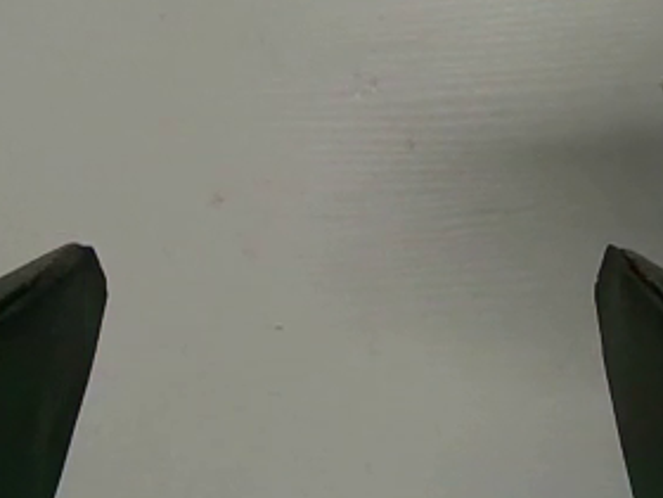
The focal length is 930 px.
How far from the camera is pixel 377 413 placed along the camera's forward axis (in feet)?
1.144

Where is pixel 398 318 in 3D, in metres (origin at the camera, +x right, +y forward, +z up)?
(0.024, 0.330, -0.024)

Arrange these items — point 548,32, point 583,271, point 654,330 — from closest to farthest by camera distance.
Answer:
point 654,330 < point 548,32 < point 583,271

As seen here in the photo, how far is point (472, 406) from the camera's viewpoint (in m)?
0.332

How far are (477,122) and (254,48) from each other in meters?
0.079

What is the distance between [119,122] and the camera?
34.0cm

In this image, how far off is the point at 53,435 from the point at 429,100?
189 mm

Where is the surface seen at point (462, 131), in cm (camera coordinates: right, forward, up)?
(4.2, 29.4, 3.8)

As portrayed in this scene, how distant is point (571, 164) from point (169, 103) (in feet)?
0.465

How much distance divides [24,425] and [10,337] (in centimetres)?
1.3

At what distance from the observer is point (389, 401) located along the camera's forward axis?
13.56 inches

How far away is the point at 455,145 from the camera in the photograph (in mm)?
297

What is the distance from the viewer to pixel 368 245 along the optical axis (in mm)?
322

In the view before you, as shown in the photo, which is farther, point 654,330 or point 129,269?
point 129,269

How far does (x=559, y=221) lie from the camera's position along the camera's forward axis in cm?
29.4

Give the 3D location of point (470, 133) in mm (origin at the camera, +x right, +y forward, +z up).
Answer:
(45, 294, 37)

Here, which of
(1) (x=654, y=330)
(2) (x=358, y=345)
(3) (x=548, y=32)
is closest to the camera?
(1) (x=654, y=330)

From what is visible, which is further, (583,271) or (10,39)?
(10,39)

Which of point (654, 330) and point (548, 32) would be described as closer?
point (654, 330)

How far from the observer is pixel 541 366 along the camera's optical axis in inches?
12.47

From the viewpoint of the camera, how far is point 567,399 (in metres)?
0.318

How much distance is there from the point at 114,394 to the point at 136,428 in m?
0.016

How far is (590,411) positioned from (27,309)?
236 millimetres
